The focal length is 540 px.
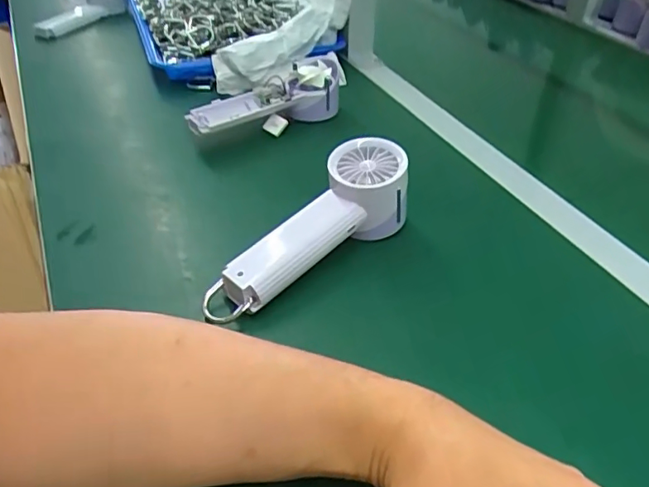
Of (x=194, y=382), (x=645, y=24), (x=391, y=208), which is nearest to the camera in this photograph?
(x=194, y=382)

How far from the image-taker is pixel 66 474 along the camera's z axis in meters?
0.265

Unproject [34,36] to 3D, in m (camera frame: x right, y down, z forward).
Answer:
(-0.420, -0.300, 0.802)

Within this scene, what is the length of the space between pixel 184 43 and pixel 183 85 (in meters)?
0.069

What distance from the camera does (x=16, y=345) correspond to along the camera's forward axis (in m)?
0.282

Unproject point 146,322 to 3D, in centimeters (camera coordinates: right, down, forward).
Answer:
(-9.5, 4.2, 29.1)

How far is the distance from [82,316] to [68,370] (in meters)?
0.032

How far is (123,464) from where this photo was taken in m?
0.263

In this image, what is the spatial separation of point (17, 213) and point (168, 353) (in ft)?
1.120

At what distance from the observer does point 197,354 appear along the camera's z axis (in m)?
0.266

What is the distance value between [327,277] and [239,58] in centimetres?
32.5

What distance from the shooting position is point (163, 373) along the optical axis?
0.261m

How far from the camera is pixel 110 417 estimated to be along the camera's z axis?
26.1 centimetres

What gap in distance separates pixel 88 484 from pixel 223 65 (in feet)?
1.598

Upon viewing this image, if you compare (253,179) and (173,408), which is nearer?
(173,408)

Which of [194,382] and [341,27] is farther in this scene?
[341,27]

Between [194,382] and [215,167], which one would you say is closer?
[194,382]

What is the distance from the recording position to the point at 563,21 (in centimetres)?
85.9

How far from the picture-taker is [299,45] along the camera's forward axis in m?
0.652

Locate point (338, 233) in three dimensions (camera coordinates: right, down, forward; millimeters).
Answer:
(11, -7, 413)

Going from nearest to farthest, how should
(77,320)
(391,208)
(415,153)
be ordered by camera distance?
(77,320) → (391,208) → (415,153)

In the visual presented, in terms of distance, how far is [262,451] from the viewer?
0.833 feet

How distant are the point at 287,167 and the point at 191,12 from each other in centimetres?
26.6
